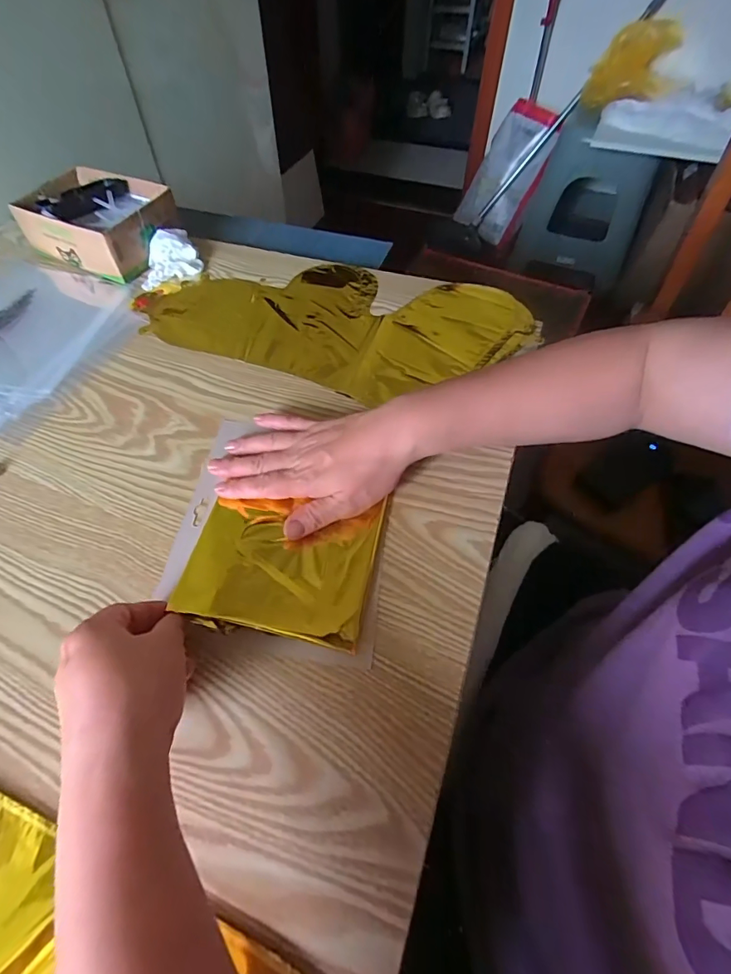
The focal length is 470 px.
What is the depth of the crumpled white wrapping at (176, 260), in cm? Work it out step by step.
Endpoints: (167, 229), (167, 290)
Actual size ≈ 7.8 cm
Size in the image = 290 − 229 = 61 px
Depth = focal length × actual size ÷ size in the image = 470 × 7.8 ÷ 61 = 60.1 cm
